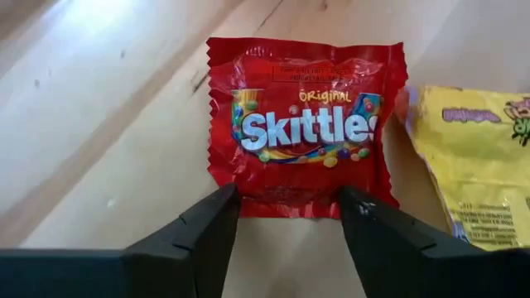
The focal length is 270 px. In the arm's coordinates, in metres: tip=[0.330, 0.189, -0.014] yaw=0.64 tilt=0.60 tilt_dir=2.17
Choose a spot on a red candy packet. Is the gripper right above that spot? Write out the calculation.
Red candy packet: pixel (305, 123)
Spot straight below the gripper: (291, 198)
Gap right in the image ≈ 0.005 m
Gap up in the image ≈ 0.026 m
Image right, in the arm's axes = (cos(yaw), sin(yaw)) = (cos(0.64), sin(0.64)) = (0.802, 0.597)
Image up, in the arm's axes = (-sin(yaw), cos(yaw)) = (-0.597, 0.802)
Move = gap right × image right + gap up × image up = 0.005 × (0.802, 0.597) + 0.026 × (-0.597, 0.802) = (-0.012, 0.024) m
Goal = tip + move = (0.330, 0.189) + (-0.012, 0.024) = (0.318, 0.213) m
Distance to move = √((-0.012)² + 0.024²) = 0.027 m
Lined up (within 0.02 m)? 0.027 ≥ 0.02, so no
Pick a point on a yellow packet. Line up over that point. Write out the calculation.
Yellow packet: pixel (472, 166)
Spot straight below the gripper: (291, 198)
Gap right in the image ≈ 0.071 m
Gap up in the image ≈ 0.011 m
Image right, in the arm's axes = (cos(yaw), sin(yaw)) = (cos(0.64), sin(0.64)) = (0.802, 0.597)
Image up, in the arm's axes = (-sin(yaw), cos(yaw)) = (-0.597, 0.802)
Move = gap right × image right + gap up × image up = 0.071 × (0.802, 0.597) + 0.011 × (-0.597, 0.802) = (0.050, 0.051) m
Goal = tip + move = (0.330, 0.189) + (0.050, 0.051) = (0.380, 0.240) m
Distance to move = √(0.050² + 0.051²) = 0.071 m
Lined up before the move (within 0.02 m)? 0.071 ≥ 0.02, so no
